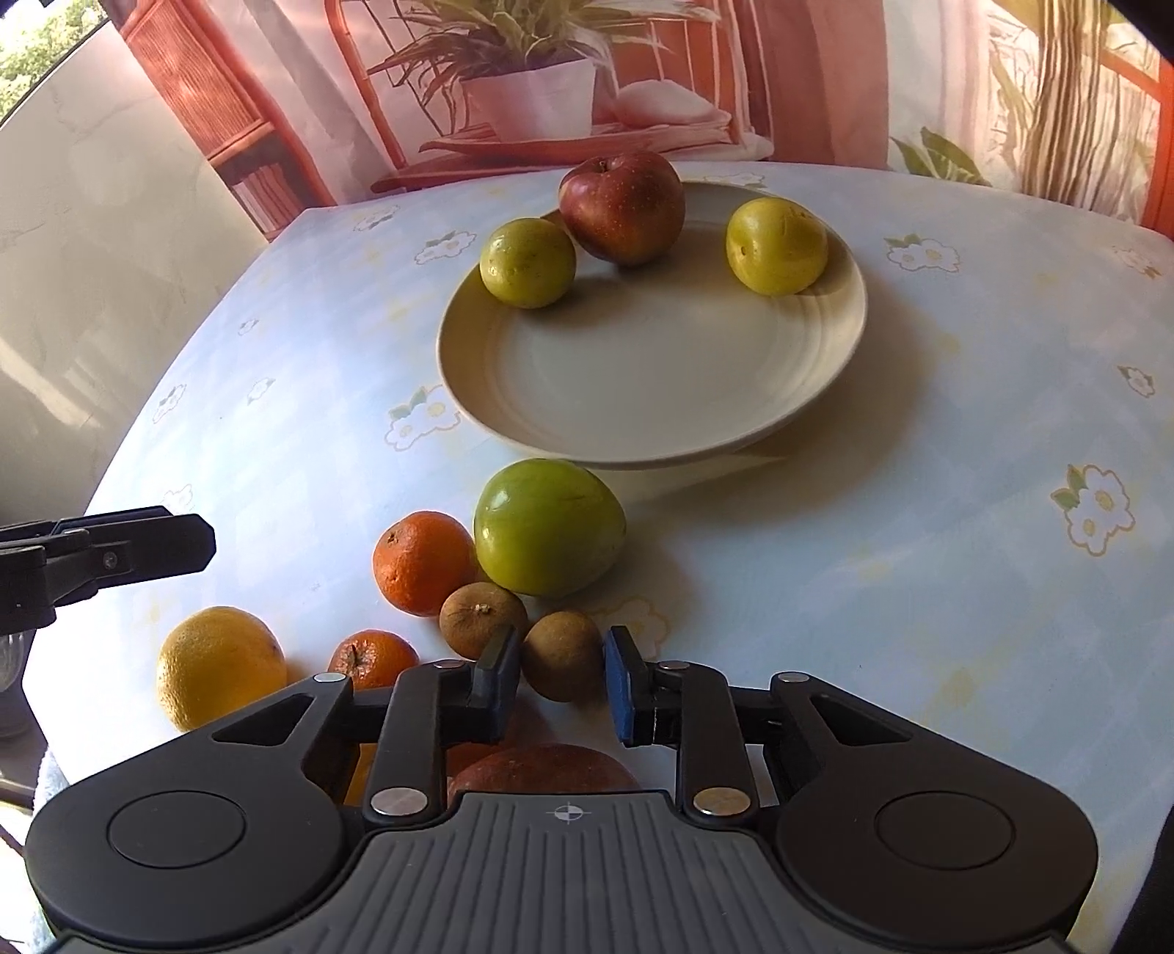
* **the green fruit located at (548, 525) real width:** 1.9 inches
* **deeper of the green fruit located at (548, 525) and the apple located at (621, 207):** the apple
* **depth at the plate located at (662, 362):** 9.0 inches
